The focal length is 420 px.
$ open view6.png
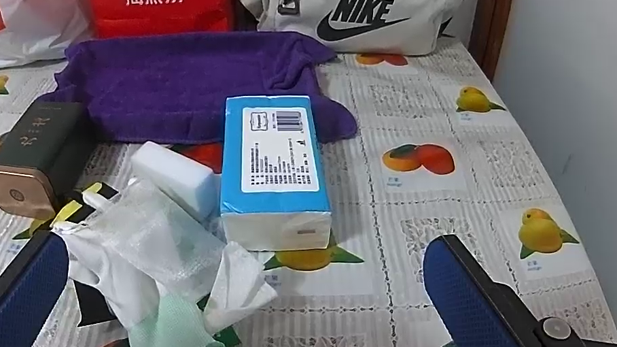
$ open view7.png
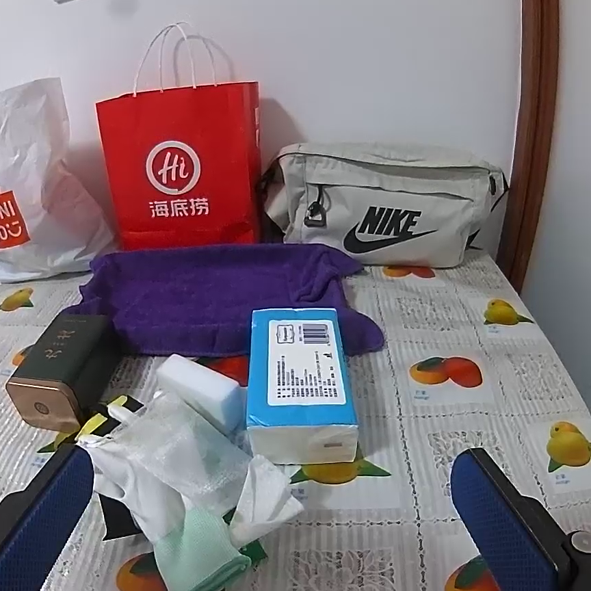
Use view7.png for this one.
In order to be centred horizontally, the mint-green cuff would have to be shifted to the right.
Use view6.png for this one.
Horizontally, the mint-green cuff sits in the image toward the left.
